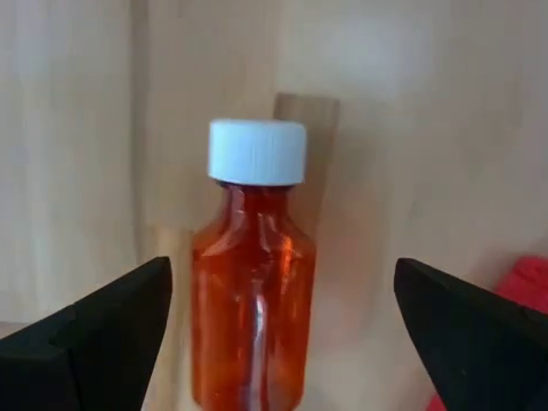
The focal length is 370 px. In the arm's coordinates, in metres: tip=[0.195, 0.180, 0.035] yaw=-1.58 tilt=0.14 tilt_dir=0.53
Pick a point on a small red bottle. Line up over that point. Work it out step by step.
Small red bottle: pixel (254, 290)
Going straight down, the gripper lands at: (286, 271)
Error right in the picture ≈ -0.010 m
Error up in the picture ≈ -0.005 m
Picture right, in the arm's axes = (cos(yaw), sin(yaw)) = (cos(-1.58), sin(-1.58)) = (-0.009, -1.000)
Picture up, in the arm's axes = (-sin(yaw), cos(yaw)) = (1.000, -0.009)
Move = error right * picture right + error up * picture up = -0.010 * (-0.009, -1.000) + (-0.005) * (1.000, -0.009) = (-0.005, 0.010) m
Target = tip + move = (0.195, 0.180) + (-0.005, 0.010) = (0.190, 0.190) m
Length of the move = sqrt((-0.005)^2 + 0.010^2) = 0.011 m
Lined up already (within 0.02 m)? 0.011 < 0.02, so yes
